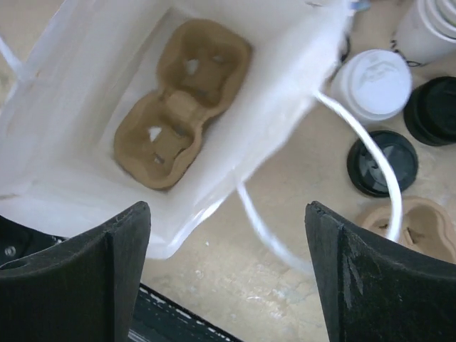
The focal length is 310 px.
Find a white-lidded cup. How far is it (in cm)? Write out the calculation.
Pixel: (370, 87)
Opposite edges: (349, 61), (401, 109)
Span in the image = √((401 - 349)² + (109 - 61)²) = 71 px
Physical span ≈ 8.8 cm
Distance = focal length · physical span / span in the image = 310 · 8.8 / 71 = 38.4 cm
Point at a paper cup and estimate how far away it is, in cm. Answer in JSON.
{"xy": [419, 43], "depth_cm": 35.3}
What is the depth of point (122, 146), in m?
0.383
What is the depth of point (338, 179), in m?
0.430
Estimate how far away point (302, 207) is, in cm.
43.3
